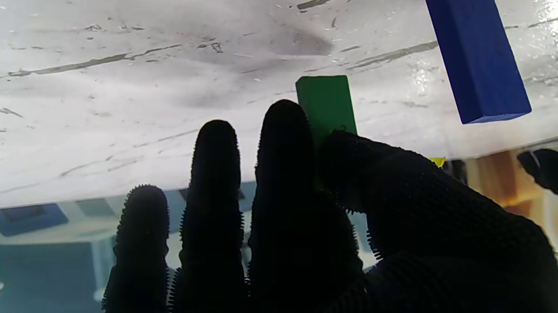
Prompt: What's the z-distance of pixel (232, 82) from the camera?
Response: 131 millimetres.

Prompt: I'm trying to figure out if pixel (138, 64) or pixel (498, 135) is closer to the camera. Which?
Response: Pixel (138, 64).

Prompt: is the camera less than 190 millimetres away from pixel (305, 31)
Response: Yes.

Prompt: I'd like to know the distance between pixel (139, 222) and pixel (138, 64).
Response: 59 millimetres.

Prompt: Pixel (198, 183) is how far from the camera?
Response: 114 millimetres.

